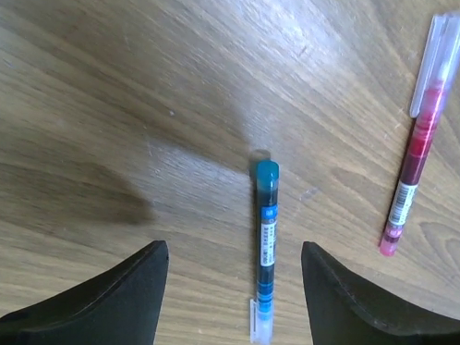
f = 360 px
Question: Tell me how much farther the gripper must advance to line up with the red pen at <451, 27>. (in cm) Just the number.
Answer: 6.6

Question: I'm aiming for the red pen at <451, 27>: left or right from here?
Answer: right

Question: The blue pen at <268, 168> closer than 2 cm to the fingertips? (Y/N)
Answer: N.

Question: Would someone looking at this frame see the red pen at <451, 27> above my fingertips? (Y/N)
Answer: Y.

